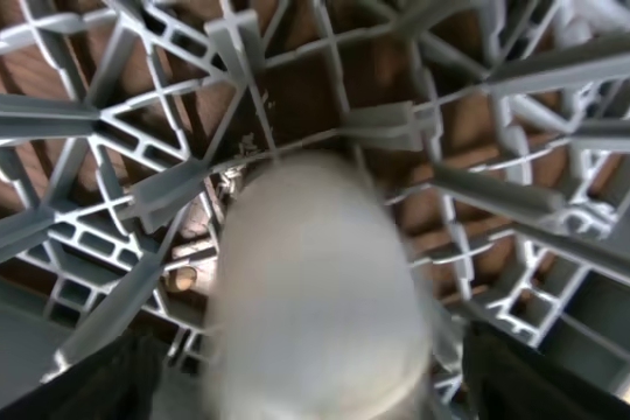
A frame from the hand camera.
fingertip-to-small white cup @ (320, 291) displacement (cm):
right: 0.5, up: 0.9 and forward: 1.0
